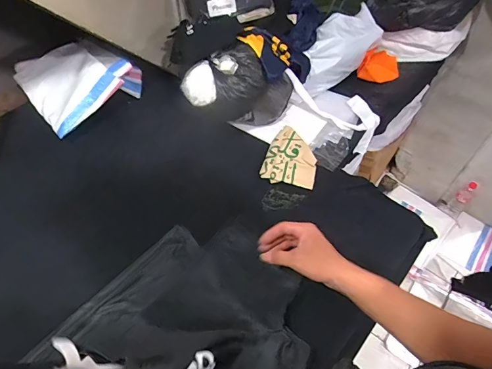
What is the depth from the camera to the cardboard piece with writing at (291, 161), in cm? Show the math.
Opposite edges: (288, 126), (288, 184)
Physical size parallel to the image plane ≈ 13.5 cm
Size in the image = 184 − 126 = 58 px
Focal length ≈ 370 px
Depth = focal length × physical size / size in the image = 370 × 13.5 / 58 = 86.1 cm
